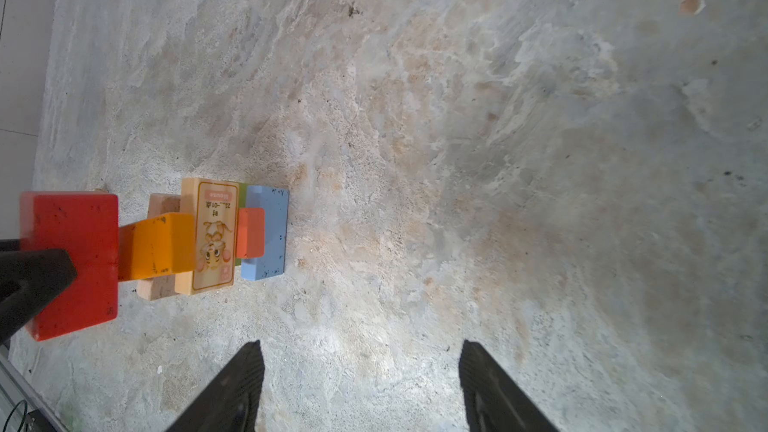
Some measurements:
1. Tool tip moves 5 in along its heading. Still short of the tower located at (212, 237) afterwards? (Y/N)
N
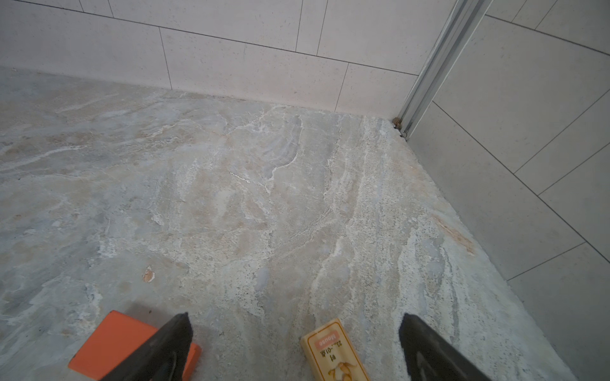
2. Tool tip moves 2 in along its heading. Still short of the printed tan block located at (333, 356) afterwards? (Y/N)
N
